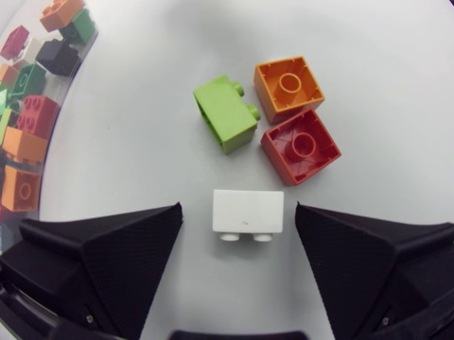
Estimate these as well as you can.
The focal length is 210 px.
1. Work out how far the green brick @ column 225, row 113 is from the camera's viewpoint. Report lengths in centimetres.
10.0 centimetres
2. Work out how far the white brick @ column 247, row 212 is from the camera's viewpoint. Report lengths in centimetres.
9.2 centimetres
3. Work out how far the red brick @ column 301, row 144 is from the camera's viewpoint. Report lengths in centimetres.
11.5 centimetres
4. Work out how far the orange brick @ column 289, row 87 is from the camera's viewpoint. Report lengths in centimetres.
12.2 centimetres
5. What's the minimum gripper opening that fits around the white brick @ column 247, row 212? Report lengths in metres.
0.019 metres
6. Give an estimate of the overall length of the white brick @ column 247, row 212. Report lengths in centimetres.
3.1 centimetres
